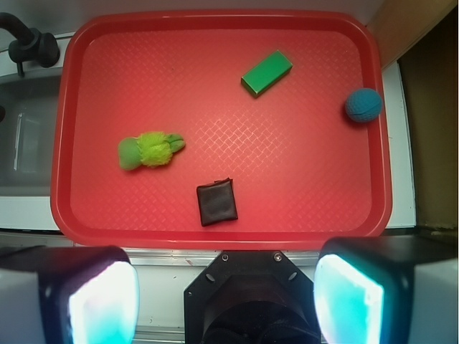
Where should a text box go to avoid covering the ball at x=364, y=104, right or left? Left.
With the photo rotated by one half turn, is the yellow-green plush toy at x=148, y=151 to the right or left of the ball at x=364, y=104? Right.
